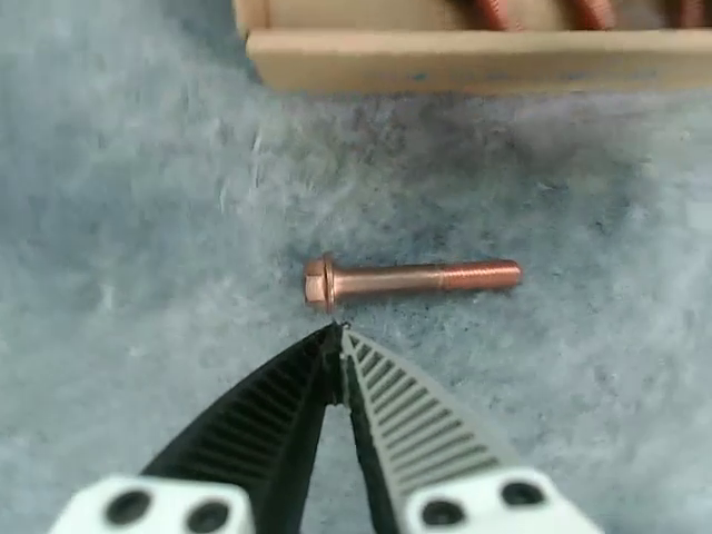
Q1. Find which of point (688, 425) and point (38, 101) lies farther from the camera.
A1. Point (688, 425)

Q2. For this image, determine the depth of point (574, 318).
A2. Approx. 7.2 inches

Q3. Is the separation between point (347, 454) and the camera under 4 inches?
A3. Nope

Q4. Distance from camera to point (353, 494): does it exceed 3 inches?
A4. Yep

